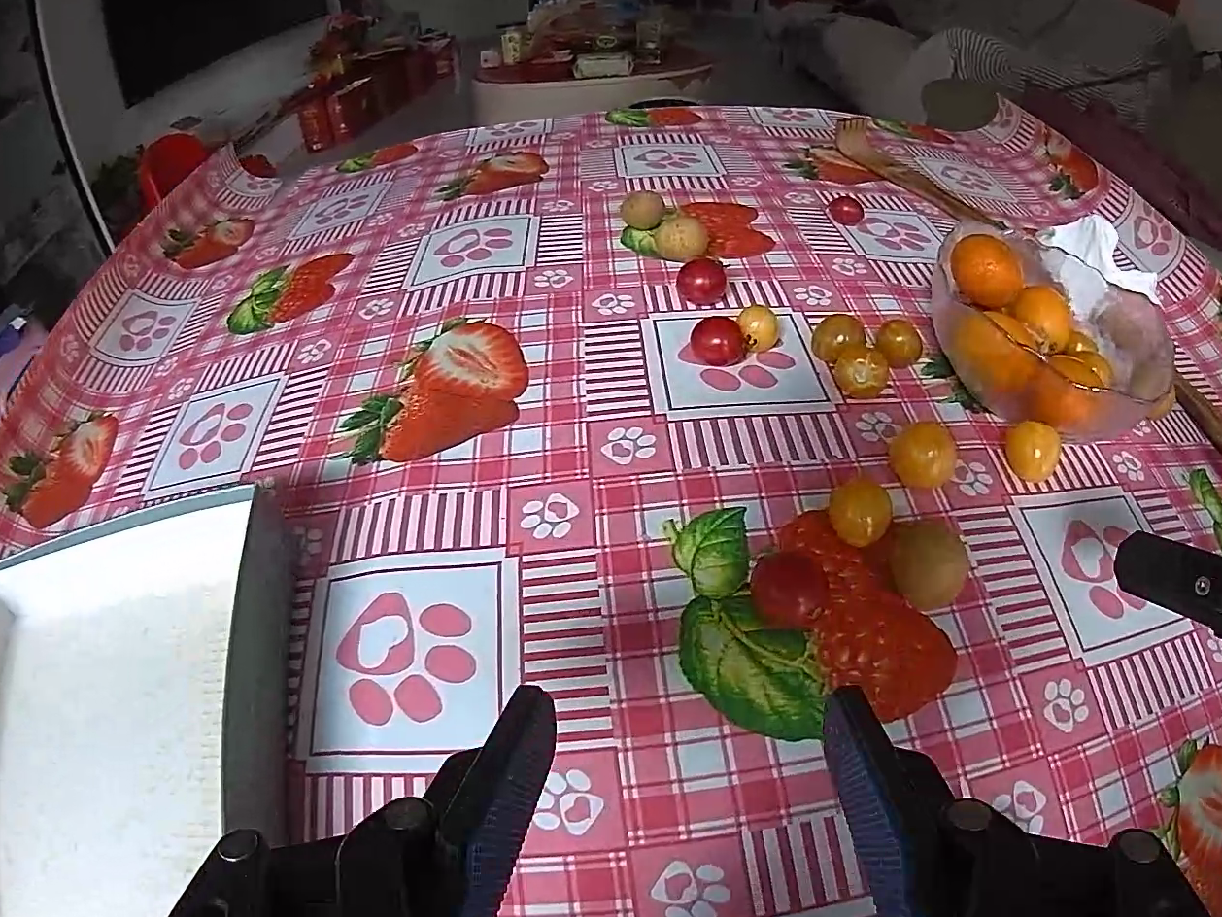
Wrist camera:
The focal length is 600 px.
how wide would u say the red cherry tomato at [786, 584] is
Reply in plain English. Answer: Approximately 2.2 cm.
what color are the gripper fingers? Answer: The gripper fingers are black.
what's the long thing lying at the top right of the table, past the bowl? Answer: a wooden fork
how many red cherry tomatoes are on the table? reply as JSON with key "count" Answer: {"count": 4}
